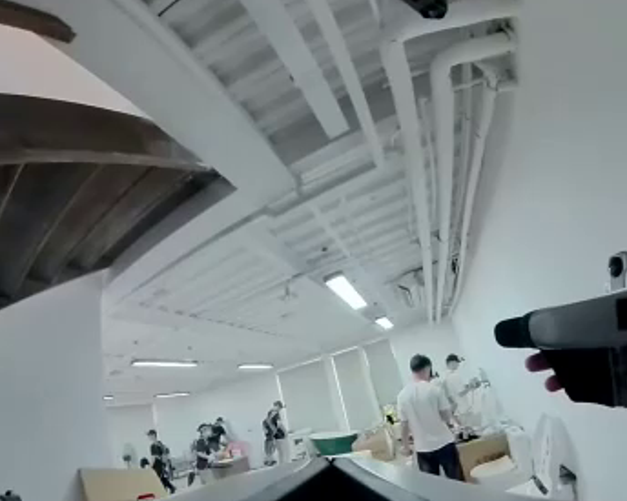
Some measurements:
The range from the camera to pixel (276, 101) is 136 cm.
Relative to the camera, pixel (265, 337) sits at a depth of 442 cm.
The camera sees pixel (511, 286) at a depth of 183 cm.
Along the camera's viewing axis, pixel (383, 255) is 310 cm out.
